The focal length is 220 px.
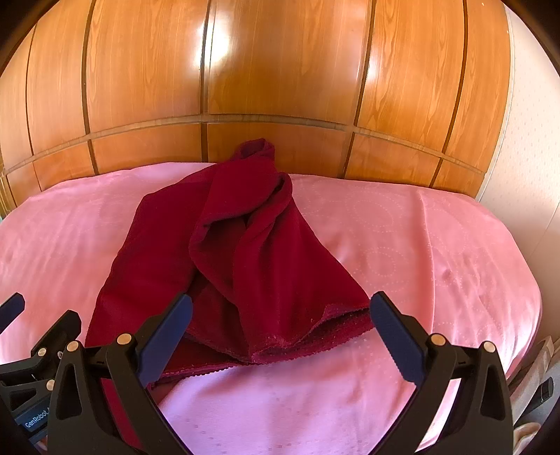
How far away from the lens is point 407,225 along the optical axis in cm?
42.4

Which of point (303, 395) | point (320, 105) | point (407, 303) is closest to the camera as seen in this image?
point (303, 395)

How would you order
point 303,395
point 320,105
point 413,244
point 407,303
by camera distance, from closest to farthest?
point 303,395, point 407,303, point 413,244, point 320,105

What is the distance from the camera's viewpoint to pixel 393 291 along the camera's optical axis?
0.965 ft

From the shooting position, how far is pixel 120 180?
50.7cm

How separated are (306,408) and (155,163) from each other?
71.1 centimetres

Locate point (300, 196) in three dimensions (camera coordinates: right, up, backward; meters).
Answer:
(0.050, 0.080, -0.465)

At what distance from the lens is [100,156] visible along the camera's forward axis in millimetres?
511

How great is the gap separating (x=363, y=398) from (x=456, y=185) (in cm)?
91.7

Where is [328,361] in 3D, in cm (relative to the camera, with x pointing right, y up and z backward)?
(6.2, -15.4, -22.1)

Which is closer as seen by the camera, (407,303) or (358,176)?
(407,303)

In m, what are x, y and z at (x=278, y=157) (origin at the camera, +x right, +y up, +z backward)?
(0.004, 0.225, -0.612)

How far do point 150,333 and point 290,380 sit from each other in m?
0.187

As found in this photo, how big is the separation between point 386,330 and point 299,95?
1.952ft

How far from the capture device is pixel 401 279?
1.027ft

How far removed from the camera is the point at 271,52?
0.422 m

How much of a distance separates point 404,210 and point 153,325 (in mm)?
540

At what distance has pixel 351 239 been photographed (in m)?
0.368

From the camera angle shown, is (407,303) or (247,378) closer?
(247,378)

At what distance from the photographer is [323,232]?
37.1cm

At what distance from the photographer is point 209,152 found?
1.917 ft

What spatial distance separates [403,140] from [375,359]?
2.150 feet
